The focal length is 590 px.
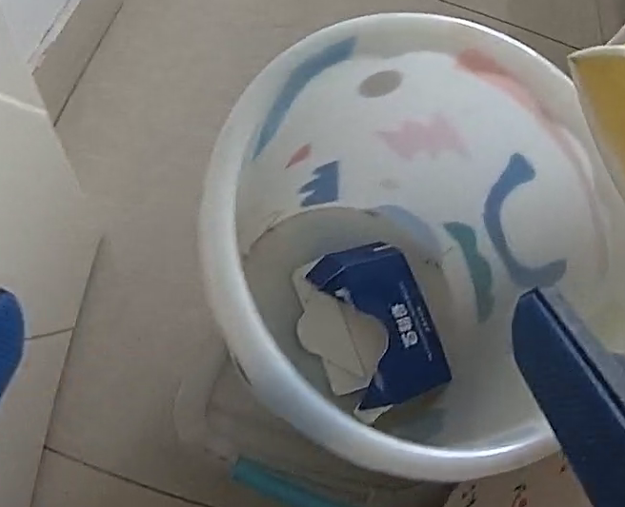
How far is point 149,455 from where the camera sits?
445 millimetres

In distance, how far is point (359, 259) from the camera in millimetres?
364

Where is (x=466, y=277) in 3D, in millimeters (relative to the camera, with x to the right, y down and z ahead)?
(98, 18, 369)

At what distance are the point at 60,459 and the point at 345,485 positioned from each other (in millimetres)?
237

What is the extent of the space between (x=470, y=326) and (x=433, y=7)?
44.8 cm

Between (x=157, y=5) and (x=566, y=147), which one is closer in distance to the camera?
(x=566, y=147)

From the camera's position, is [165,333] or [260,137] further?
[165,333]

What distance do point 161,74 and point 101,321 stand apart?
0.256 meters

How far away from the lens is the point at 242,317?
7.17 inches

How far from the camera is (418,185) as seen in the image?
35.3cm

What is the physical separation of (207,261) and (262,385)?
4.4 cm

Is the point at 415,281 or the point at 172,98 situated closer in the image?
the point at 415,281

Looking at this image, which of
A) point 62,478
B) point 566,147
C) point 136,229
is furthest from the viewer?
point 136,229

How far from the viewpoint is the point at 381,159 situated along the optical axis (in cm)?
33.6

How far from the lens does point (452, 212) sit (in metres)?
0.354

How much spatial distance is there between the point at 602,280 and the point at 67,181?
32.1 cm

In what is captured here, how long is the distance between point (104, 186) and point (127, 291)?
10.2cm

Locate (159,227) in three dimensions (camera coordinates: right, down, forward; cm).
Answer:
(-13.4, -2.1, 50.6)

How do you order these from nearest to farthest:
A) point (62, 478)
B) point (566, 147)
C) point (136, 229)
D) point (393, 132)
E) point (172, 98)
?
point (566, 147)
point (393, 132)
point (62, 478)
point (136, 229)
point (172, 98)

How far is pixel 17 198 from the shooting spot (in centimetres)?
28.7

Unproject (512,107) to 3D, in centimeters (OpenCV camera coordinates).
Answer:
(9.6, -6.6, 26.2)

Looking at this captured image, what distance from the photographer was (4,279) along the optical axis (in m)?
0.292

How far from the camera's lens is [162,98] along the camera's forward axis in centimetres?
54.8
